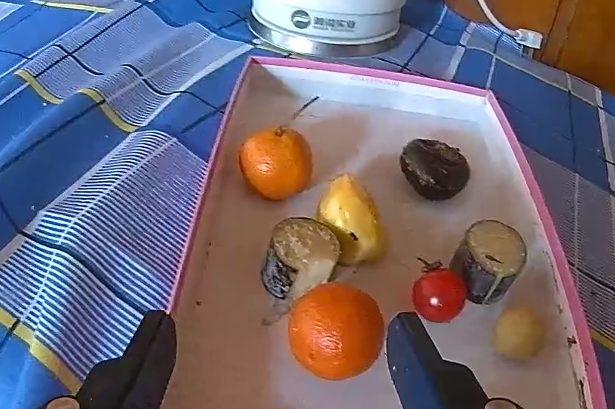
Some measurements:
Using top-left origin pixel coordinates, which of the orange at (334, 326) or the dark fruit at (437, 169) has the maximum vertical coordinate?
Answer: the orange
Would a student be correct in claiming the camera is closer to the dark fruit at (437, 169) than to the orange at (334, 326)?
Answer: no
From the camera, which is not to the left of the other, the dark fruit at (437, 169) or the orange at (334, 326)?
Answer: the dark fruit
Which of the yellow fruit at (347, 209) or the orange at (334, 326) has the larger y coordinate if y increases downward in the image?
Answer: the orange
If the goal is to get the dark fruit at (437, 169) farther from the photo's vertical midline, should I tap its left or right side?
Answer: left
For an observer way out past the dark fruit at (437, 169) and the orange at (334, 326), facing the camera, which would be the background object, the dark fruit at (437, 169) or the orange at (334, 326)?
Answer: the orange
